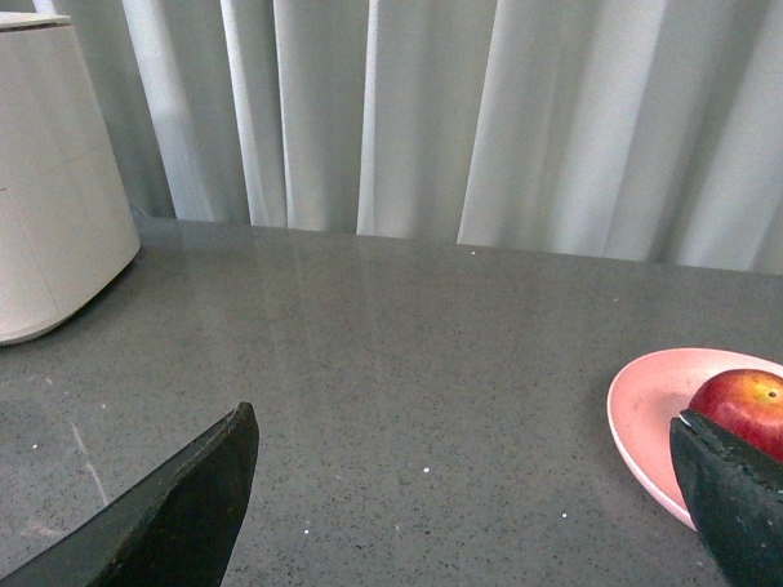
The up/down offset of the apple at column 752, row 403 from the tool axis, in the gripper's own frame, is 6.4 in down.
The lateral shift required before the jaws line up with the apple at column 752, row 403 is 9.1 in to the right.
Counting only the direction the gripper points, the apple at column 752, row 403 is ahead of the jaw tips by 8.0 in.
